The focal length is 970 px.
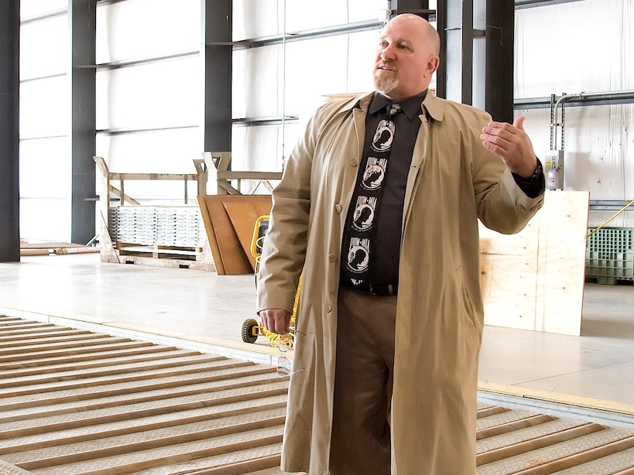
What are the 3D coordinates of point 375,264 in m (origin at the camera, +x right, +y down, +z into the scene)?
(0.18, 0.09, 3.01)

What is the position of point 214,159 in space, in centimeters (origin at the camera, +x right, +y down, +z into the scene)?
(-151, -113, 1403)

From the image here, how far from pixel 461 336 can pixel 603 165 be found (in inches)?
444

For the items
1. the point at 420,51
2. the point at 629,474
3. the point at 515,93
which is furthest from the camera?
the point at 515,93

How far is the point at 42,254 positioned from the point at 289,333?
15741 millimetres

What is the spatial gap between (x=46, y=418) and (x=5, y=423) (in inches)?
8.9

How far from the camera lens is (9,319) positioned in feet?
29.1

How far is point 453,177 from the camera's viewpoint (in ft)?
10.0

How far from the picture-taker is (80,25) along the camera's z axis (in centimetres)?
2001

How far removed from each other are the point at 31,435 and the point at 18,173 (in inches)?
466

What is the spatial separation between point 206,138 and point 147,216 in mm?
2461

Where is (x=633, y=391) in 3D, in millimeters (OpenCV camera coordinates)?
(1812, 889, 5685)

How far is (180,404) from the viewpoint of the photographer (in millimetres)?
5616

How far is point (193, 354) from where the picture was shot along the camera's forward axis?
7287 mm

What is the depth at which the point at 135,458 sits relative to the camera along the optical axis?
14.9 ft

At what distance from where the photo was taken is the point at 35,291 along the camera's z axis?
11.0 m

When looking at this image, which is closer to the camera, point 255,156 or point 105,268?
point 105,268

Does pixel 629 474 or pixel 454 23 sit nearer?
pixel 629 474

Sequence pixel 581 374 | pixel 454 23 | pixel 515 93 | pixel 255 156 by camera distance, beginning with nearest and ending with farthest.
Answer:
pixel 581 374 → pixel 454 23 → pixel 515 93 → pixel 255 156

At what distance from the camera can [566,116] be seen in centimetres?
1389

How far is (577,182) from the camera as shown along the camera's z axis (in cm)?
1394

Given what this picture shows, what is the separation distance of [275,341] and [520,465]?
94.4 inches

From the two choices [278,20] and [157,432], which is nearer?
[157,432]
